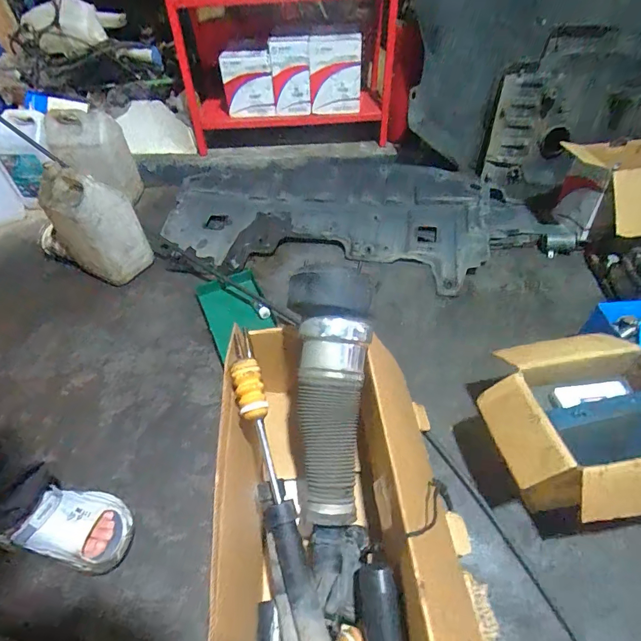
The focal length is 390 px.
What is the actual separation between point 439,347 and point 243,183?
3.370ft

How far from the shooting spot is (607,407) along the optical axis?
69.7 cm

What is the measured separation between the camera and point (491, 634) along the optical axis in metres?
0.652

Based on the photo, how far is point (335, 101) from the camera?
158.7cm

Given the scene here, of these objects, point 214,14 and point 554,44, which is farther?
point 214,14

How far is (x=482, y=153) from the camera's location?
1.462 m

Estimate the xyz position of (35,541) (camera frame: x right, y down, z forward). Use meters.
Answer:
(-0.519, 0.402, 0.710)

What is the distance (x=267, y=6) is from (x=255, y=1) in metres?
0.055

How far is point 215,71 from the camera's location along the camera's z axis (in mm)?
1578

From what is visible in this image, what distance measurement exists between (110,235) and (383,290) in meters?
0.847

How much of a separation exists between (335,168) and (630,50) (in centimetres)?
109.5

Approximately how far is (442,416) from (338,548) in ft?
1.459

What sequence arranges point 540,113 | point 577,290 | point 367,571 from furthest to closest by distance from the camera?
point 540,113
point 577,290
point 367,571

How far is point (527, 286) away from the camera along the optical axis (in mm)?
1244

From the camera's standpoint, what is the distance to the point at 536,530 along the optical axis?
75.8 centimetres

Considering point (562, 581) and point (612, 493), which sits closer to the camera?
point (612, 493)

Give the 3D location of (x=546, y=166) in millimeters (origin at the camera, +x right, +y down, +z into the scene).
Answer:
(887, -605, 1530)

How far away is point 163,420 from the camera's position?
0.967 meters

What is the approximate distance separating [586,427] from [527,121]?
4.209ft

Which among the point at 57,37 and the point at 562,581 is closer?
the point at 562,581

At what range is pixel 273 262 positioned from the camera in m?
1.371

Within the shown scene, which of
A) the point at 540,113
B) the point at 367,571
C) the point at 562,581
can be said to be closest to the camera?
the point at 367,571

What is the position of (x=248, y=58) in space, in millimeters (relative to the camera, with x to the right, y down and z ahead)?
(-260, -950, 1417)
